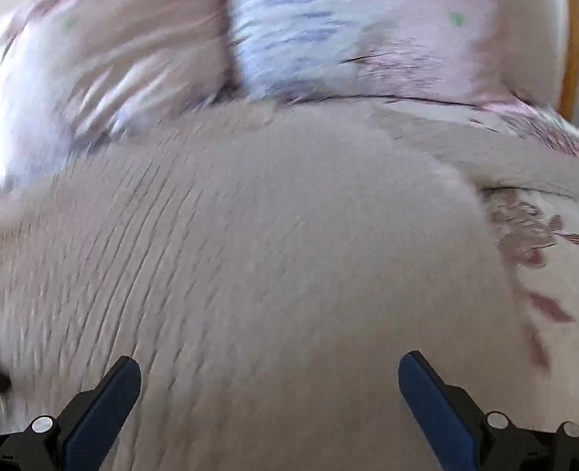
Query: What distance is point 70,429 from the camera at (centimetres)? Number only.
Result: 5.9
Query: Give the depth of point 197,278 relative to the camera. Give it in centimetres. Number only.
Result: 22.0
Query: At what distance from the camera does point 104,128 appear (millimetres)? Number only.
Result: 372
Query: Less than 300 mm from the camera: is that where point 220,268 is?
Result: Yes
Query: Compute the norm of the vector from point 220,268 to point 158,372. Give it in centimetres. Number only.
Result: 8.9
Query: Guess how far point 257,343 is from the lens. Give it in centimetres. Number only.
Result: 17.2
